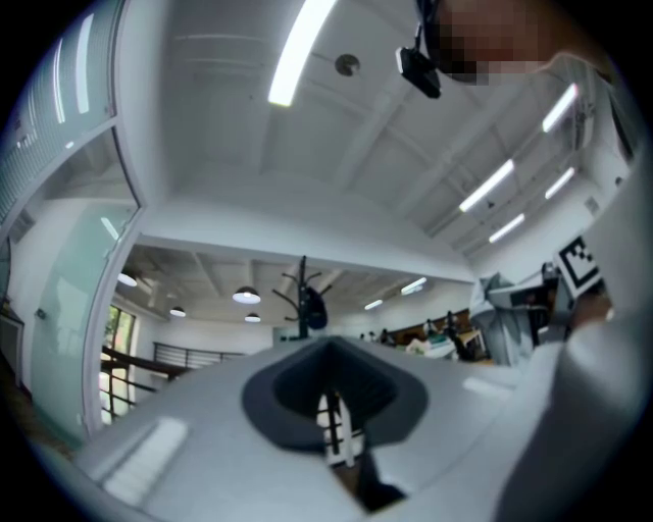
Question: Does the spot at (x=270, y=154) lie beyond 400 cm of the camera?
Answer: No.

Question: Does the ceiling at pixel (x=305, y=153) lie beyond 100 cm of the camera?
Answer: Yes.

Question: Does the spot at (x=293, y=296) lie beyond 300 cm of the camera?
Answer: Yes.

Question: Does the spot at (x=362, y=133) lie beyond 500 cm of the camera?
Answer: No.

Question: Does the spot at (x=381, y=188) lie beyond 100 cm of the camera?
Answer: Yes.

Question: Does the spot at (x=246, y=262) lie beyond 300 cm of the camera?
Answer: Yes.

